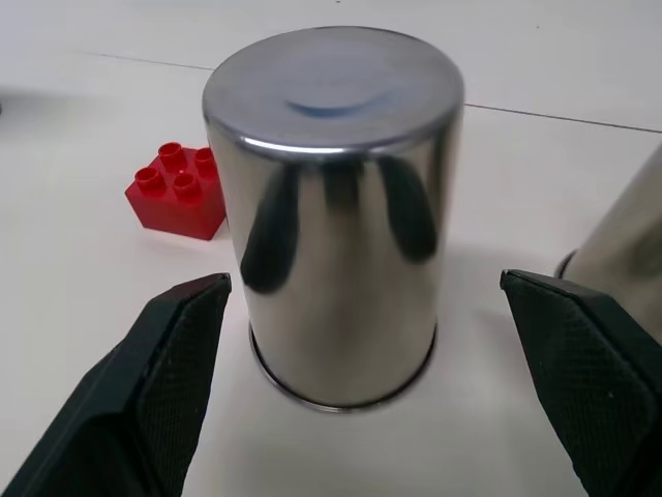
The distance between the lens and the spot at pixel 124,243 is 17.3 centimeters.
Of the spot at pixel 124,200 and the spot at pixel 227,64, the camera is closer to the spot at pixel 227,64.
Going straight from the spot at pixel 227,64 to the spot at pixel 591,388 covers 9.4 centimeters.
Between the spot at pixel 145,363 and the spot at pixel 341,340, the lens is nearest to the spot at pixel 145,363.
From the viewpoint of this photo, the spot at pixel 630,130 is 20.6 centimeters away.
